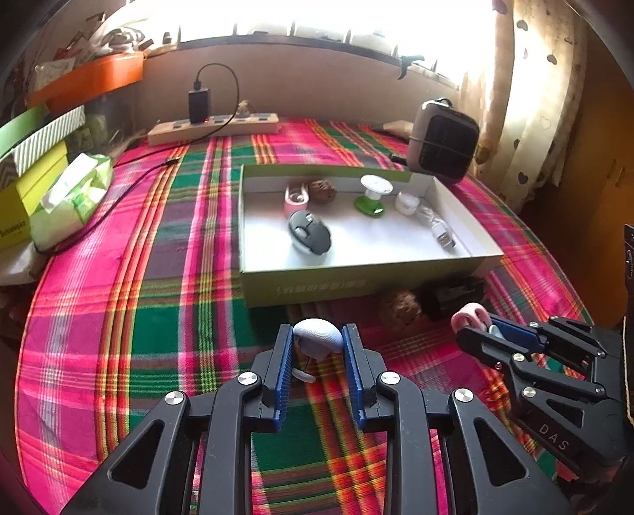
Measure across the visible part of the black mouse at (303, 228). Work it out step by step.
True size ≈ 4.0 cm
Edge pixels: (291, 214), (325, 252)
Size in the image = √((325 - 291)² + (252 - 214)²) = 51 px
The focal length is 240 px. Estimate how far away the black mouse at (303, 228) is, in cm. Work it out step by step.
Distance from the camera = focal length × true size / size in the image = 240 × 4.0 / 51 = 18.8 cm
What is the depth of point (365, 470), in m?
0.099
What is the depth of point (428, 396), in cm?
7.0
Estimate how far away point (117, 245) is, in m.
0.174
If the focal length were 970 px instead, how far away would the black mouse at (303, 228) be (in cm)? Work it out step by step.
Distance from the camera = focal length × true size / size in the image = 970 × 4.0 / 51 = 76.1 cm
